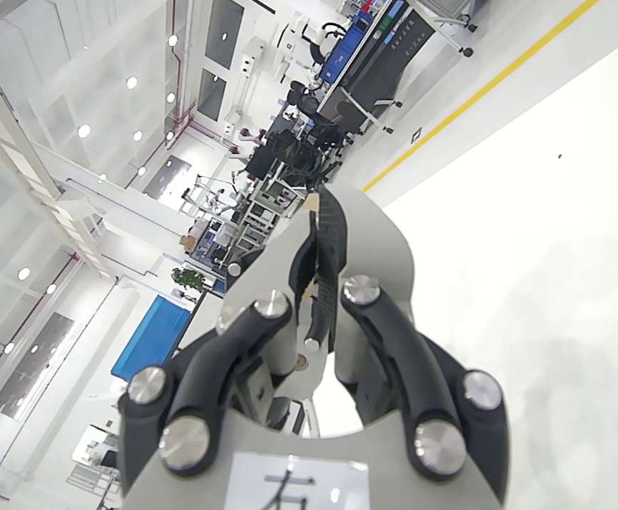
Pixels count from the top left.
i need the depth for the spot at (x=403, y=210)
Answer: 56.1cm
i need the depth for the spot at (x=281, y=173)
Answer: 496.6cm
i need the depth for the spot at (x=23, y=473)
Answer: 500.2cm
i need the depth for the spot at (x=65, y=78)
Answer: 359.9cm
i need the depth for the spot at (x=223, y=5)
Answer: 512.6cm
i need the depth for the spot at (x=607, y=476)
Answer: 19.9cm
